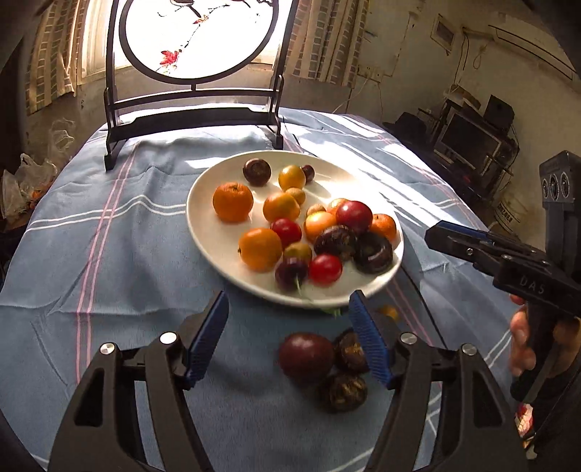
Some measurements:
- Depth of the surface at column 431, row 266 from the viewer?
- 26.1 centimetres
- I'm trying to tell which is farther from the camera, the surface at column 459, row 110 or the surface at column 307, row 196.
- The surface at column 459, row 110
- Now determine: the surface at column 112, row 132 or the surface at column 143, row 334, which is farther from the camera?
- The surface at column 112, row 132
- What's the camera's distance to the surface at column 336, row 314?
- 19.8 centimetres
- How far is the surface at column 242, row 262 from me, looking through this camera?
- 21.1 centimetres
- Give the 3D distance separating the surface at column 307, row 196 and the surface at column 336, row 314.
- 17.0 centimetres
